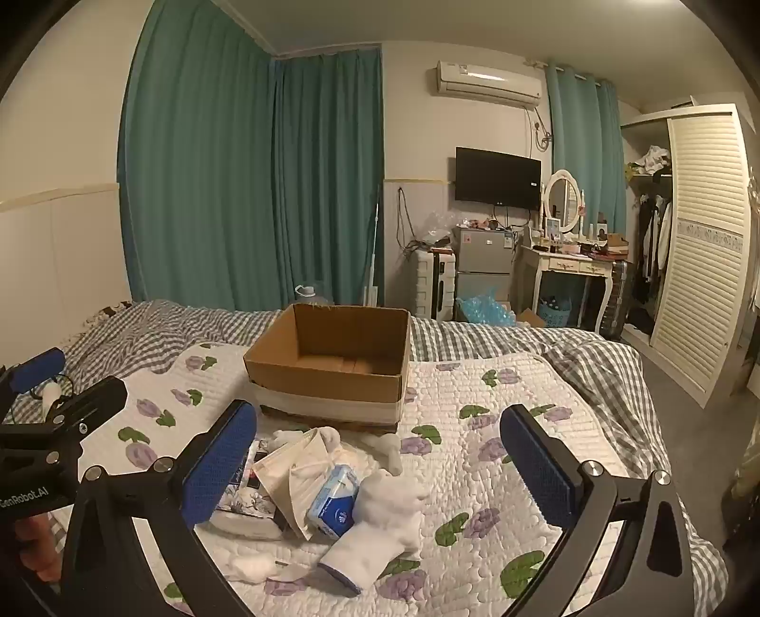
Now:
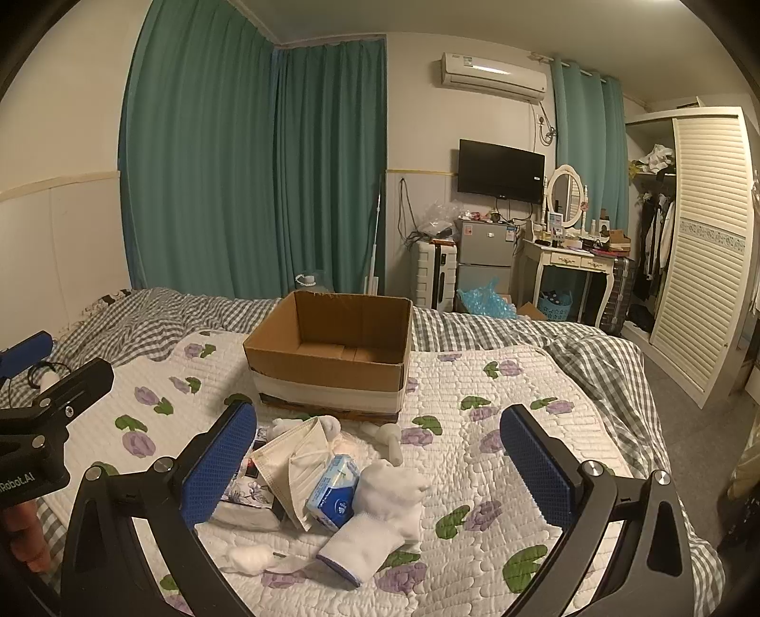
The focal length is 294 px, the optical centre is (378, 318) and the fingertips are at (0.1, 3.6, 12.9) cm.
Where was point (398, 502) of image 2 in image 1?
[397, 511]
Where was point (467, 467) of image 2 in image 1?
[466, 475]
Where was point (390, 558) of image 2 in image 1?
[390, 566]
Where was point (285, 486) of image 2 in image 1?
[286, 497]
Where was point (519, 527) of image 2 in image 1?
[517, 534]
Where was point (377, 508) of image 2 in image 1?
[377, 517]
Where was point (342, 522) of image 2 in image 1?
[342, 531]
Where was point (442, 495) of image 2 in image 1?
[442, 504]
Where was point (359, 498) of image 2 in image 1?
[359, 507]
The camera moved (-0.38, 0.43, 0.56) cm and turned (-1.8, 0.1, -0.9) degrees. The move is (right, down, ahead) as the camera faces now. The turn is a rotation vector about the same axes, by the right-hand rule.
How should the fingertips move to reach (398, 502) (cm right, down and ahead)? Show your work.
Same point in image 1: (397, 511)
Lens distortion: too large to triangulate
Depth by eye: about 24.3 cm
Right of the camera: about 1.8 cm
Down from the camera: about 17.8 cm
From the fingertips = (right, down, depth) - fingertips = (1.8, 17.8, 24.3) - (0.1, 3.6, 12.9) = (1.7, 14.2, 11.4) cm
Would closing now pinch that exact spot? no
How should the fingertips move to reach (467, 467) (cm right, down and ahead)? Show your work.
Same point in image 1: (466, 475)
Lens distortion: too large to triangulate
Depth by eye: about 30.7 cm
Right of the camera: about 10.6 cm
Down from the camera: about 17.7 cm
From the fingertips = (right, down, depth) - fingertips = (10.6, 17.7, 30.7) - (0.1, 3.6, 12.9) = (10.5, 14.1, 17.8) cm
Would closing now pinch that exact spot? no
